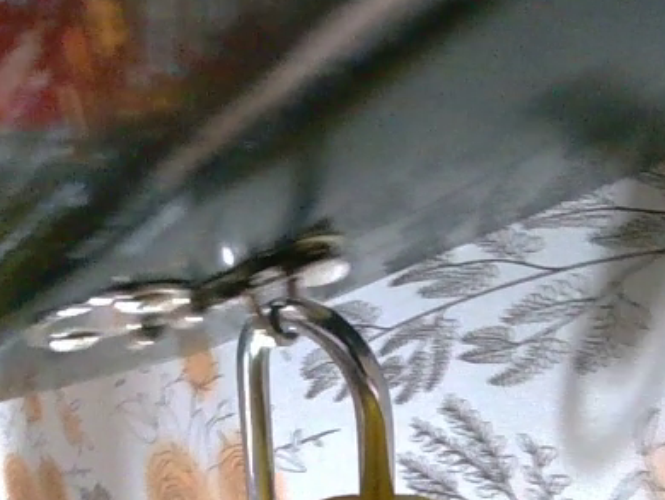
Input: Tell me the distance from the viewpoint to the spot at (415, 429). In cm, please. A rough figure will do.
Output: 14
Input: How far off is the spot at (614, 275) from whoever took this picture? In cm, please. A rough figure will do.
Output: 11
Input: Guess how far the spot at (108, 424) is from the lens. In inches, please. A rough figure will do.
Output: 10
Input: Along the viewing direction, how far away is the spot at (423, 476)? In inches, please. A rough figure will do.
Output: 6
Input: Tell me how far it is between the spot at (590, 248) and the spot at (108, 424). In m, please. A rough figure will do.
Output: 0.20
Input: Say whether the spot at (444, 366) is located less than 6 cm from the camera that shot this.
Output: No
